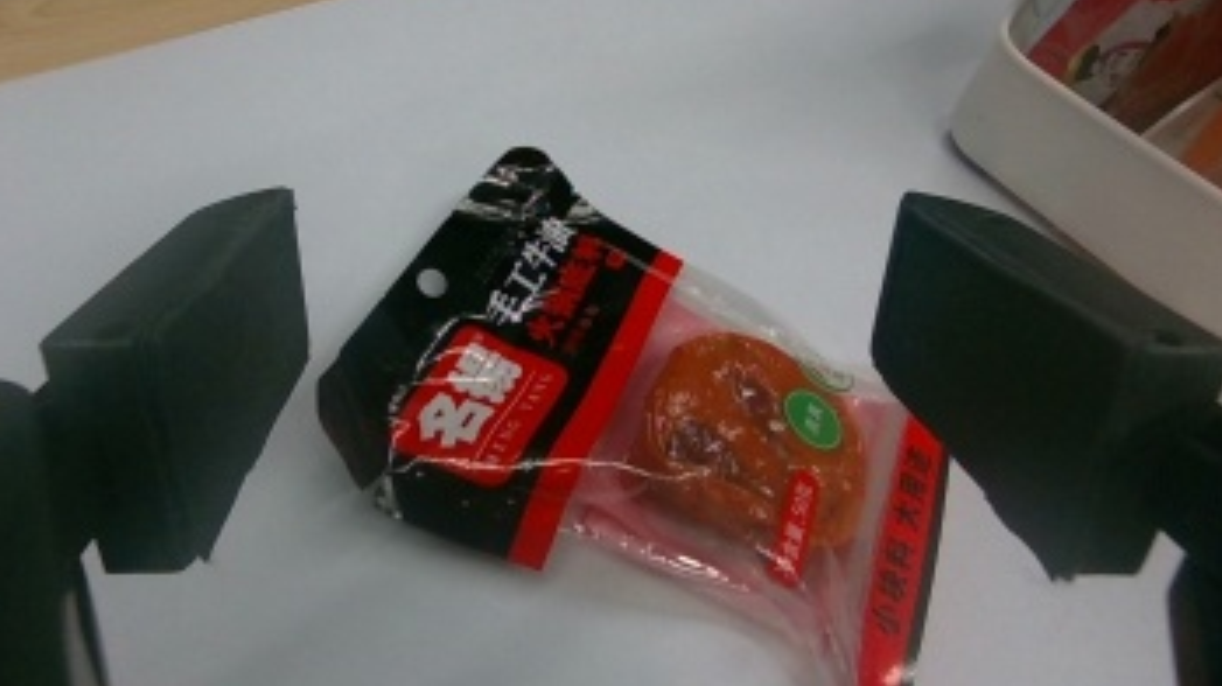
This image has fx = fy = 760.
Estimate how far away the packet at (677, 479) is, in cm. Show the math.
Actual size ~ 15.4 cm
Edge pixels: (394, 284), (916, 644)
Apparent size = sqrt((916 - 394)**2 + (644 - 284)**2) = 634 px
Depth = focal length * actual size / apparent size = 760 * 15.4 / 634 = 18.5 cm
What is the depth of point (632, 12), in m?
0.335
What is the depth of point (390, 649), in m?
0.163
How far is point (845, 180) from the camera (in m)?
0.290
